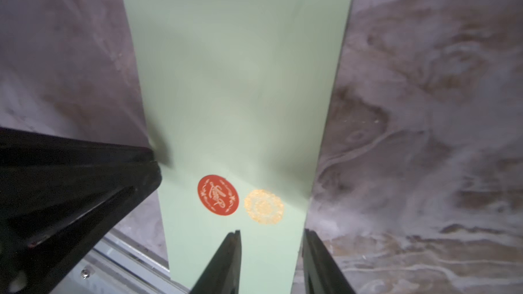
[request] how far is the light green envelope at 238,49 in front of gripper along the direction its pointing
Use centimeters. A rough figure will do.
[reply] About 4 cm.
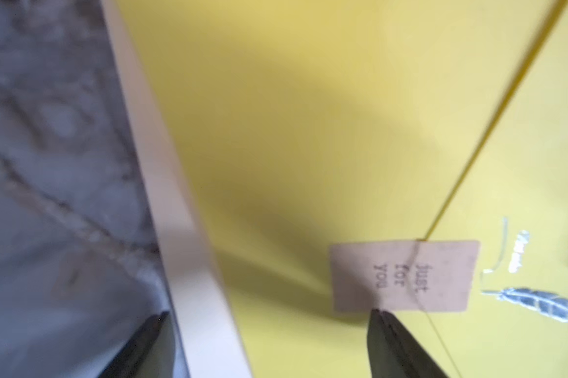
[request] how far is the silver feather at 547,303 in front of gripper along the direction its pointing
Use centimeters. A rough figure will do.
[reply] About 1 cm.
